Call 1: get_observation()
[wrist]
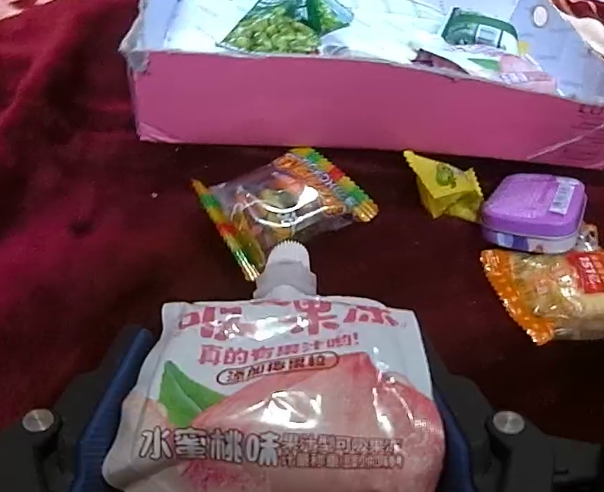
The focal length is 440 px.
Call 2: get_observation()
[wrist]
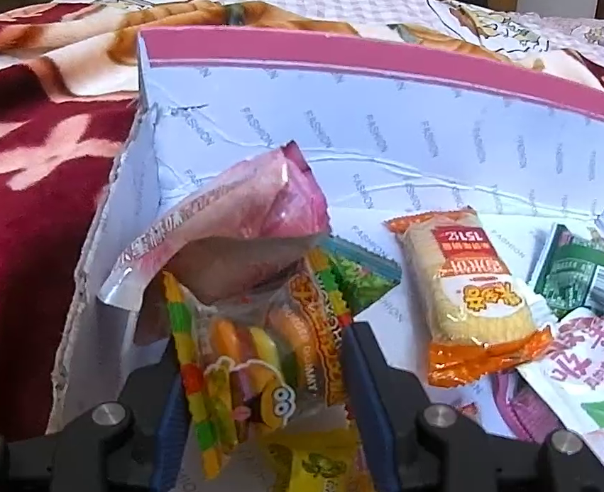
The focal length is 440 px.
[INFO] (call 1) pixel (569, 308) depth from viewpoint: 15 centimetres
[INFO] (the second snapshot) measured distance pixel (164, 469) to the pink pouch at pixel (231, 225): 6 centimetres
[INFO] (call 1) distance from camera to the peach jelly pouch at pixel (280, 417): 7 centimetres
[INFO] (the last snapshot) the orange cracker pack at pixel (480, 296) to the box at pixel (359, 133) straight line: 9 centimetres
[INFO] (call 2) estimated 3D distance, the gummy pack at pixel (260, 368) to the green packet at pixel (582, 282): 16 centimetres
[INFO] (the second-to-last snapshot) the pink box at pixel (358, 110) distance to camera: 17 centimetres
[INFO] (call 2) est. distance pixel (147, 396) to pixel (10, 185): 18 centimetres
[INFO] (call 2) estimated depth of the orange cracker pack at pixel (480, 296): 15 centimetres
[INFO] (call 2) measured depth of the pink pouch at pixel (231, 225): 11 centimetres
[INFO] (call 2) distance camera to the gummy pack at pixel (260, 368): 10 centimetres
